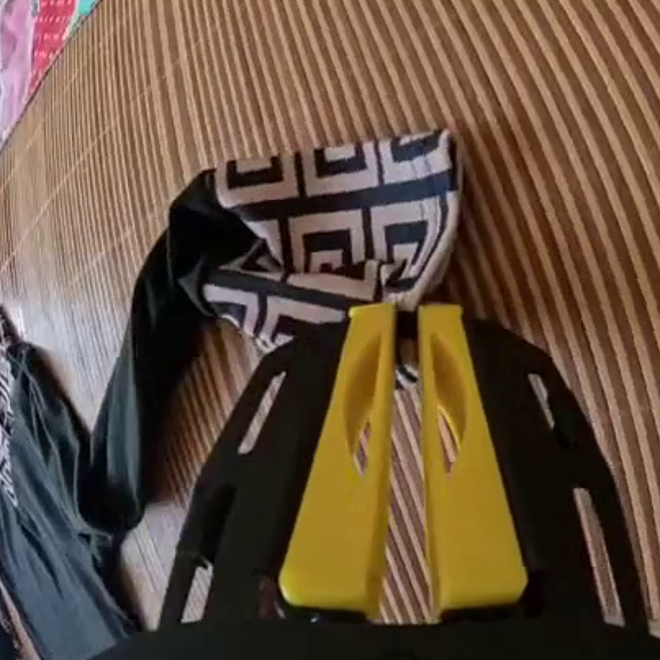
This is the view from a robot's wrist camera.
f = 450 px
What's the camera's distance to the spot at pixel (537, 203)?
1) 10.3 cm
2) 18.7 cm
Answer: 1
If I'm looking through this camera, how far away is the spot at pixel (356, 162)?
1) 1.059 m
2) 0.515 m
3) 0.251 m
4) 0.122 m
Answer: 4
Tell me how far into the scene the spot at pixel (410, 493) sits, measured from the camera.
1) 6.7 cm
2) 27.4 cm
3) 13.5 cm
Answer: 3
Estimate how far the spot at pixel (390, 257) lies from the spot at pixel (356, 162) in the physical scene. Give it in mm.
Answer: 29 mm.
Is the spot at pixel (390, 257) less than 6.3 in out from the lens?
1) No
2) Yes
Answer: 2
